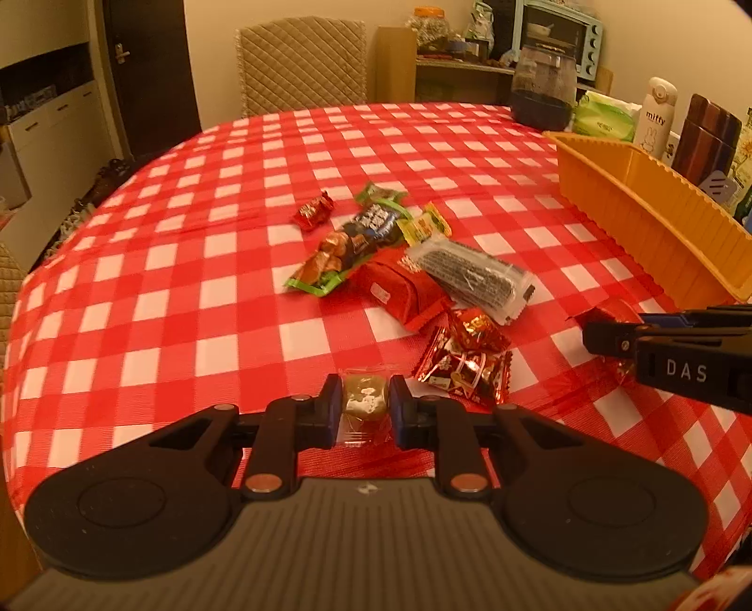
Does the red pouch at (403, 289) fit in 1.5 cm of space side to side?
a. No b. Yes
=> a. No
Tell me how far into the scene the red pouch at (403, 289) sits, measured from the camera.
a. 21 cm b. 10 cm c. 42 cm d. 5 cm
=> a. 21 cm
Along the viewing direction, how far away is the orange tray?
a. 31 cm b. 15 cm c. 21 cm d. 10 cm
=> c. 21 cm
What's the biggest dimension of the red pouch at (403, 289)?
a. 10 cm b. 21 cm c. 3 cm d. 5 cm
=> d. 5 cm
